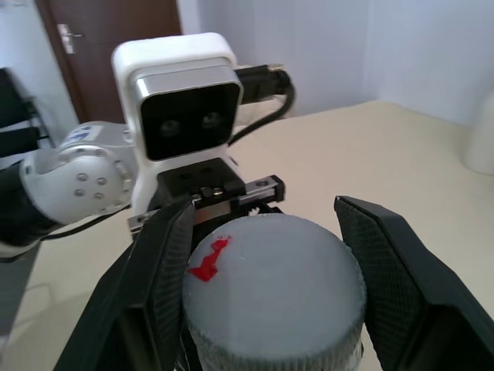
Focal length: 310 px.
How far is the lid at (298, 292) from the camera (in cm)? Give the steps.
True size ~ 4.6 cm
Endpoints: (183, 292), (366, 292)
Size in the image = 366 - 183 = 183 px
Depth = focal length * true size / size in the image = 310 * 4.6 / 183 = 7.8 cm
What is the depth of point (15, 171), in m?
0.20
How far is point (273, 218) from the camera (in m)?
0.10
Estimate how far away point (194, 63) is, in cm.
12.3
